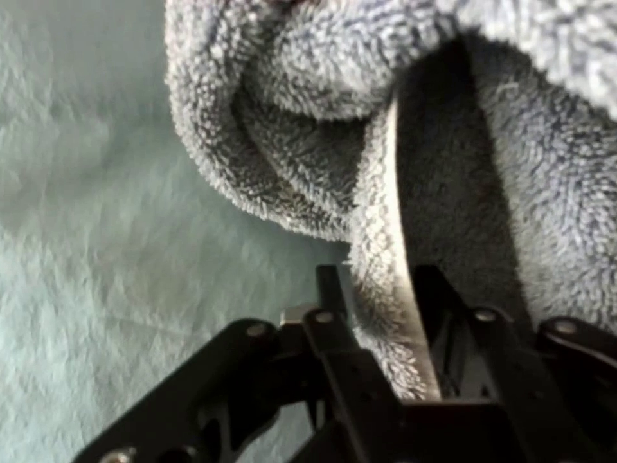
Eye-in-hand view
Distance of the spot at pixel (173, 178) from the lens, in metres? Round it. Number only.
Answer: 0.19
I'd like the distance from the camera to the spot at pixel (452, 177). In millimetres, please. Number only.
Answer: 147
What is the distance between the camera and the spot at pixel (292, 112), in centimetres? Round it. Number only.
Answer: 14
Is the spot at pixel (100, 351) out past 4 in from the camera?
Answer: Yes
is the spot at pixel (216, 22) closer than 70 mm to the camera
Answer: No
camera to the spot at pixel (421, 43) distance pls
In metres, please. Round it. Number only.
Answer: 0.10
